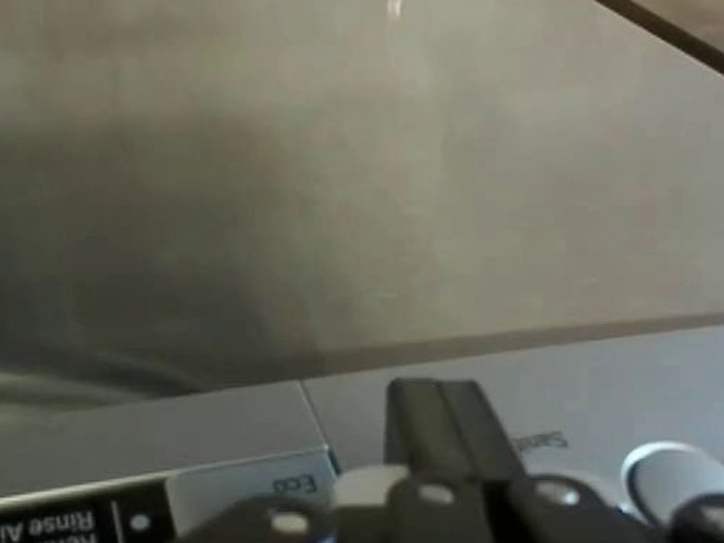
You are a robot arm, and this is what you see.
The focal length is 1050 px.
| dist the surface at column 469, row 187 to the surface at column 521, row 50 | 12.4 centimeters |
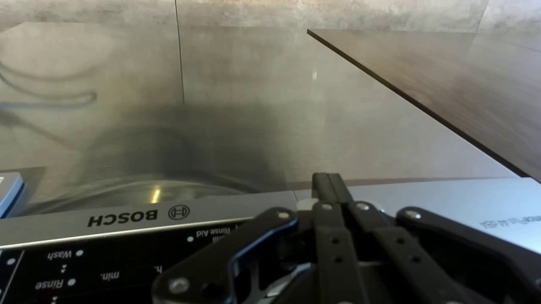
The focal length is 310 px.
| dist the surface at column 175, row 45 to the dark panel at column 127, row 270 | 51.5 centimeters |
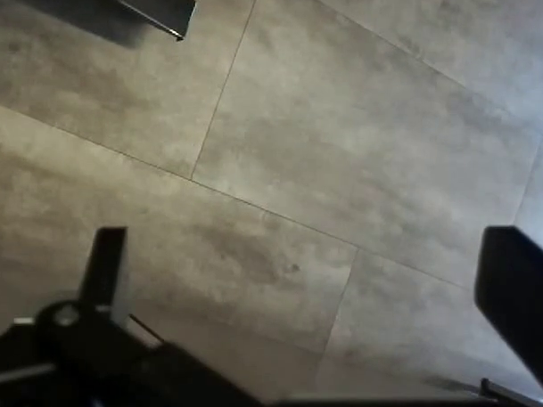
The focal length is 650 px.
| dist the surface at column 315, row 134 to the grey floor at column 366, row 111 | 14.3 centimeters |
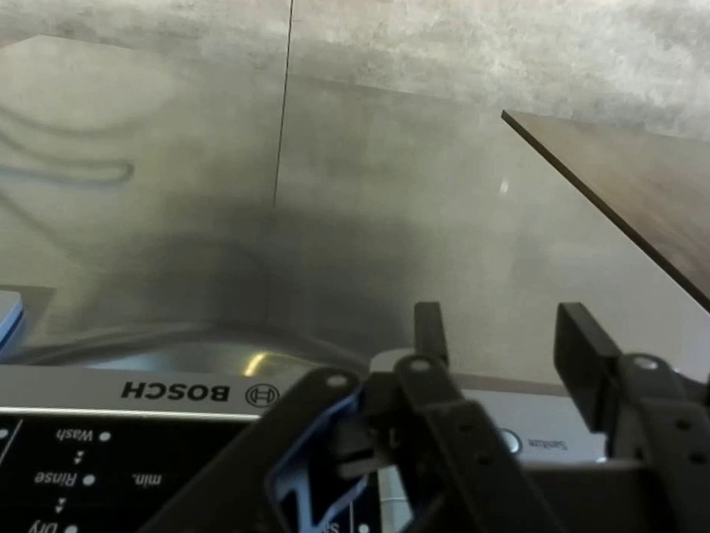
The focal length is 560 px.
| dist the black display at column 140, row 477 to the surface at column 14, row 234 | 19.9 centimeters |
